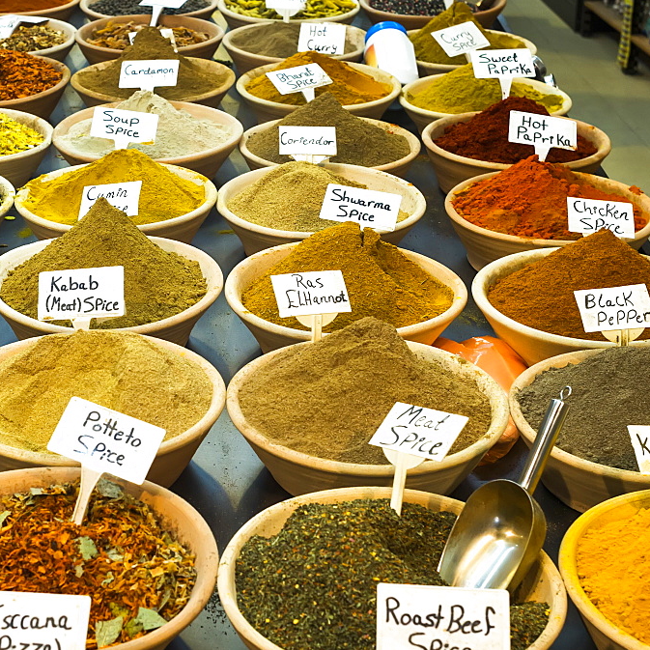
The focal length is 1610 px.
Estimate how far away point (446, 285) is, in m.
1.837
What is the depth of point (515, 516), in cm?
142.3
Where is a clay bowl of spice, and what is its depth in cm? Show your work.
Position in the image: (339, 649)
Edge pixels: (217, 585), (565, 606)
Span in the image = √((565 - 217)² + (606 - 585)²) = 349 px
Real span ≈ 29.4 cm
Distance from the camera = focal length × real span / span in the image = 1610 × 29.4 / 349 = 135.6 cm
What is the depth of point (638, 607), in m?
1.354
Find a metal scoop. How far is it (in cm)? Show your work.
Position in the image: (503, 522)
Edge pixels: (466, 587), (571, 390)
Span in the image = √((571 - 466)² + (587 - 390)²) = 223 px
Real span ≈ 19.7 cm
Distance from the camera = focal length × real span / span in the image = 1610 × 19.7 / 223 = 142.2 cm
